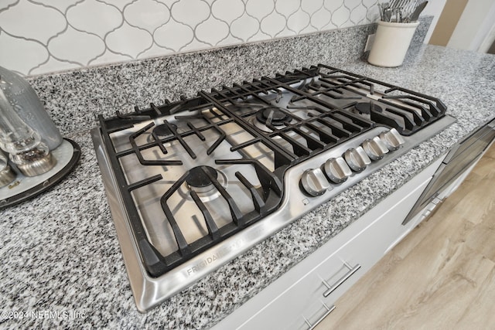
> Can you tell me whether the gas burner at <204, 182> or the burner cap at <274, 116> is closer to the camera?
The gas burner.
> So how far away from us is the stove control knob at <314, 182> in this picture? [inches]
20 in.
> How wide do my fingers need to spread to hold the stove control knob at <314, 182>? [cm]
5 cm.
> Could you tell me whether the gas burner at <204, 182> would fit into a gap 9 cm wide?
Yes.
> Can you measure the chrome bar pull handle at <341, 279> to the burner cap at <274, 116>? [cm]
44 cm.
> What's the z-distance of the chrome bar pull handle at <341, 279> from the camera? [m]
0.71 m.
